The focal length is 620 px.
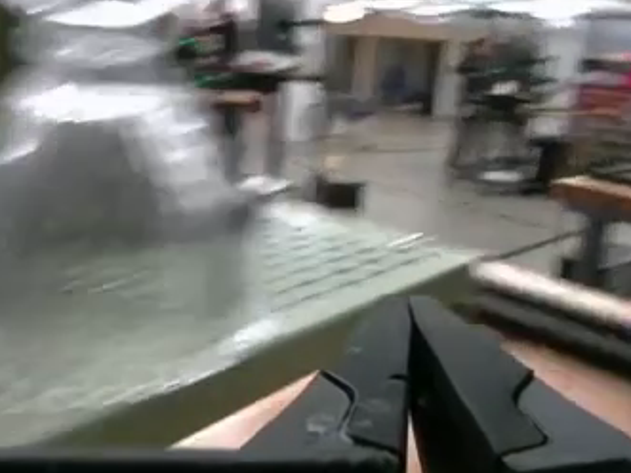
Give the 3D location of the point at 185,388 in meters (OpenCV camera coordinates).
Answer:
(-0.026, 0.031, 0.128)

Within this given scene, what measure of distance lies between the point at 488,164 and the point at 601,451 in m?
4.720

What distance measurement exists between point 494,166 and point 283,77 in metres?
1.725

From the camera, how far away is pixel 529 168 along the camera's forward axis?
172.07 inches

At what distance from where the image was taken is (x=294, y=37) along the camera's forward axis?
3929mm

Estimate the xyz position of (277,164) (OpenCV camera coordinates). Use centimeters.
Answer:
(-26.3, -50.3, 436.8)

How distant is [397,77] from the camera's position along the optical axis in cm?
481.1

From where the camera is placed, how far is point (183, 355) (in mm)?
139

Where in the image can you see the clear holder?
(100, 168)

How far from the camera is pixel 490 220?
13.119 feet

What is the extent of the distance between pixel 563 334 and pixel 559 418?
44.7 cm

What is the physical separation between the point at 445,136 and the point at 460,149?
0.156 metres

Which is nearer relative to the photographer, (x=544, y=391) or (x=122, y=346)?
(x=544, y=391)

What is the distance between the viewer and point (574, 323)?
1.613ft

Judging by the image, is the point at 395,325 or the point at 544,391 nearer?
the point at 544,391

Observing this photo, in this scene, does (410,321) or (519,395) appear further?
(410,321)

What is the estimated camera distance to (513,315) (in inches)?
19.37

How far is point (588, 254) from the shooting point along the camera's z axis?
4.851ft
